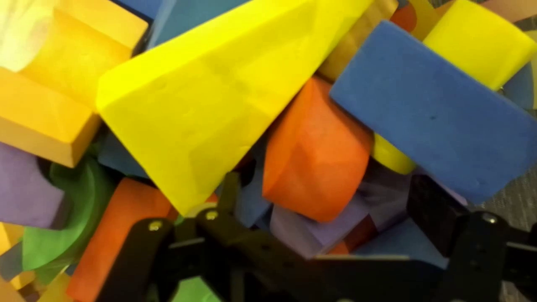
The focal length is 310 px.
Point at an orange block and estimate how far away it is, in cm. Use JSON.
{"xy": [316, 155], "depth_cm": 13.2}
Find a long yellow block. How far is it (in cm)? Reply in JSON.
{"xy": [201, 105], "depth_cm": 12.6}
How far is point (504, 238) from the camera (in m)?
0.102
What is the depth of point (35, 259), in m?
0.168
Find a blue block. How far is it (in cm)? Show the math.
Location: (436, 109)
Edges: (358, 51), (519, 175)
Span in pixels = √((519 − 358)² + (175 − 51)²) = 203 px
Physical span ≈ 7.7 cm
Depth = focal length × physical span ÷ span in pixels = 310 × 7.7 ÷ 203 = 11.8 cm
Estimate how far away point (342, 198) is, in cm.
13.6
